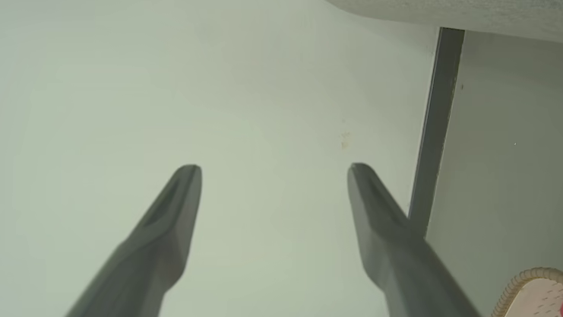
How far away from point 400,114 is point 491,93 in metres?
0.154

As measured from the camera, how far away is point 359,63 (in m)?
0.631

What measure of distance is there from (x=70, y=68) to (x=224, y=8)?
24.2 cm

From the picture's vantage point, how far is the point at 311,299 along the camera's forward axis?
2.754 feet

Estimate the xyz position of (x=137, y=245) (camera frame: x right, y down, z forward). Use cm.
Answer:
(-3.3, 2.0, 8.5)

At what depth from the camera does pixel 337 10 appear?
1.924 ft

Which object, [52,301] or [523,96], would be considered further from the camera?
[52,301]

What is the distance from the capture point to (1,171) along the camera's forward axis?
0.583m

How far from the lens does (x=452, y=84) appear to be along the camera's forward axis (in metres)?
0.678

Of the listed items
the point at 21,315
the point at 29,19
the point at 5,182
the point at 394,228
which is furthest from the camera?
the point at 21,315

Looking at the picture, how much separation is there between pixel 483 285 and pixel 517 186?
205 mm

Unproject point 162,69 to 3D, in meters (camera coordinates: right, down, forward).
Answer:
(-0.181, -0.136, 0.575)

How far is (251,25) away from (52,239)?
502 mm

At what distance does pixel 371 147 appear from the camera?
0.704 m

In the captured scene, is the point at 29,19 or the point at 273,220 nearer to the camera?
the point at 29,19

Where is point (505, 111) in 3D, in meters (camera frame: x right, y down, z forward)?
(0.353, -0.074, 0.573)

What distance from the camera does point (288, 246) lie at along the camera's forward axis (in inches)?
30.15

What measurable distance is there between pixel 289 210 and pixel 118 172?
31.5 centimetres

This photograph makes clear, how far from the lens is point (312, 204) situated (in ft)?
2.402

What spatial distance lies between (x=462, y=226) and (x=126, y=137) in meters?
0.625

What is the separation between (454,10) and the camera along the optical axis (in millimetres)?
238

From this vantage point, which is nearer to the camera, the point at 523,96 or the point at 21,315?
the point at 523,96

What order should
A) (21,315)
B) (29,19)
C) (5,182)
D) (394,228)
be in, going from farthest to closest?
(21,315), (5,182), (29,19), (394,228)
